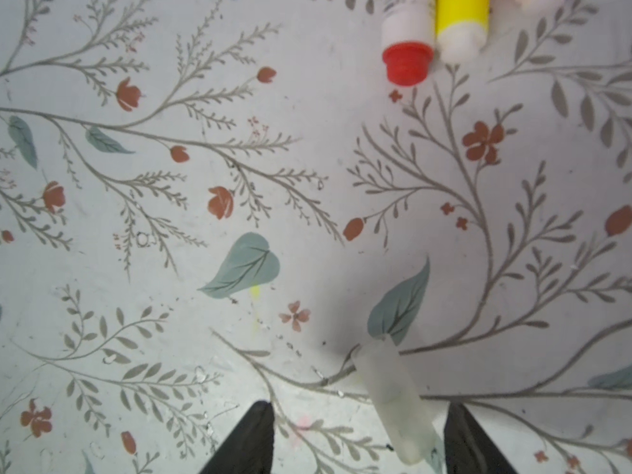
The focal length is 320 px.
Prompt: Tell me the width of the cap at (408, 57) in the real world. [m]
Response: 0.013

